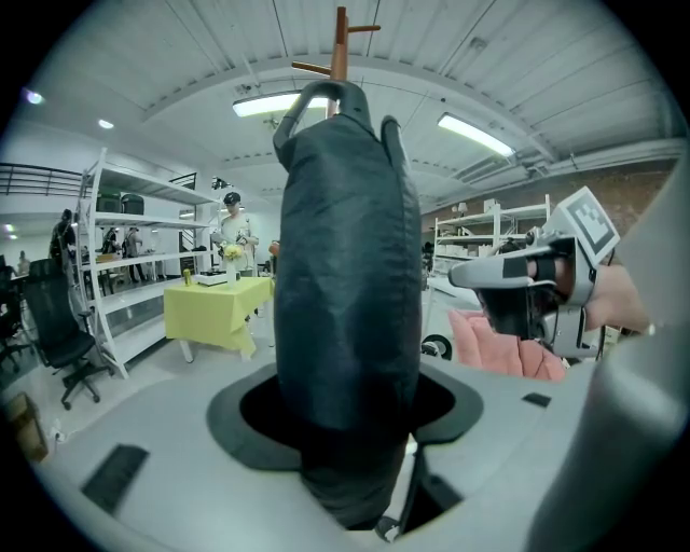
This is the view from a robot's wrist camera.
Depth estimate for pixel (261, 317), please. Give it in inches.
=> 87.3
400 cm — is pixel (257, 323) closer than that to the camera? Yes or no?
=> yes
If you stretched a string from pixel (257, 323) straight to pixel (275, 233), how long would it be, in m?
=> 3.741
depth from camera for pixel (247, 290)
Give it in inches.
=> 42.9
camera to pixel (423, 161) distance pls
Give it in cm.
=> 261.6
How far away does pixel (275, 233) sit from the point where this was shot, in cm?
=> 497.3
